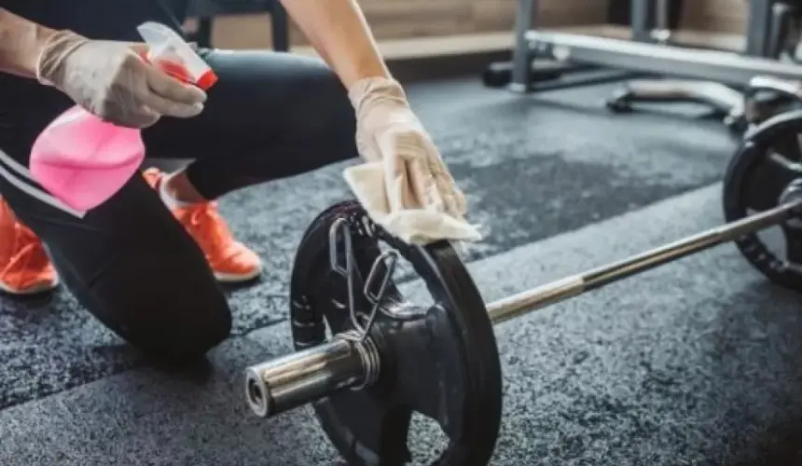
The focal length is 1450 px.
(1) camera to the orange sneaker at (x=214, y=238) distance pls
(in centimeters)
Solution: 196.4 centimeters, roughly.
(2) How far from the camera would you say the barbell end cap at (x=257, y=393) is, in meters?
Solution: Estimated at 1.346 meters.
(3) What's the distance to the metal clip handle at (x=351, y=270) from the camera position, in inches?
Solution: 55.5 inches.
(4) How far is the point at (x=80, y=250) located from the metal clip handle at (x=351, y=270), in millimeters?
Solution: Best guess: 382 millimeters.
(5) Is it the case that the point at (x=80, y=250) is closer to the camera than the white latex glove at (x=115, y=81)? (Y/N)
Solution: N.
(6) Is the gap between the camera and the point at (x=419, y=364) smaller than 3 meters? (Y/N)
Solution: Y.
